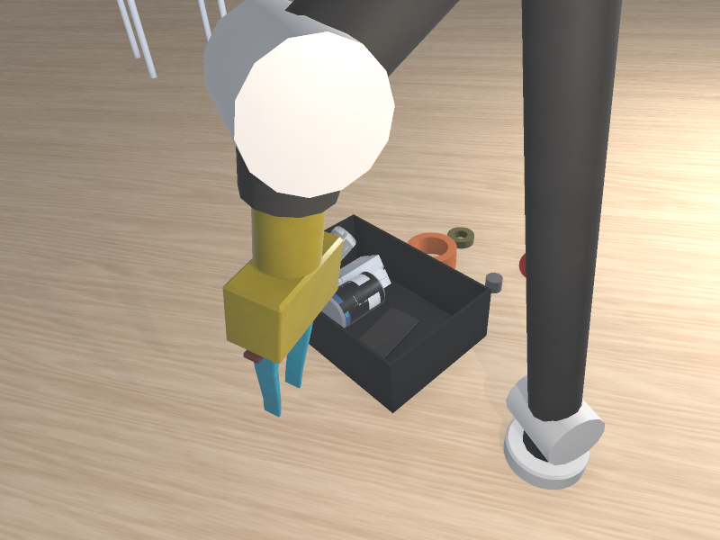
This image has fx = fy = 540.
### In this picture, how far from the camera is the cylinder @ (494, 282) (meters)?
Roughly 1.14 m from the viewpoint.

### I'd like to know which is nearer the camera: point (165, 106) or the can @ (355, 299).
The can @ (355, 299), I think.

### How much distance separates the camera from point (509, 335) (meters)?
I'd estimate 1.06 m.

